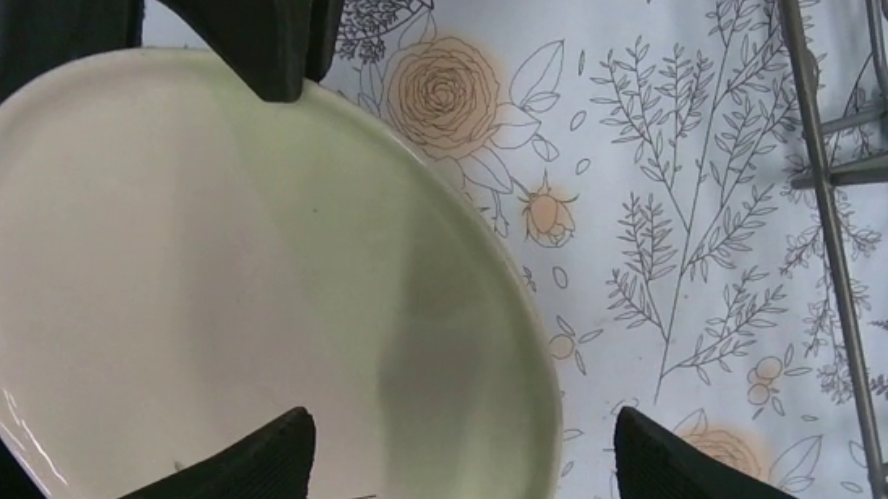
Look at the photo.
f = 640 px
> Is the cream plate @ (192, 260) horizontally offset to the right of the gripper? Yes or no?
no
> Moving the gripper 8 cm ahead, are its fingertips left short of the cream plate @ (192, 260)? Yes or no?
no
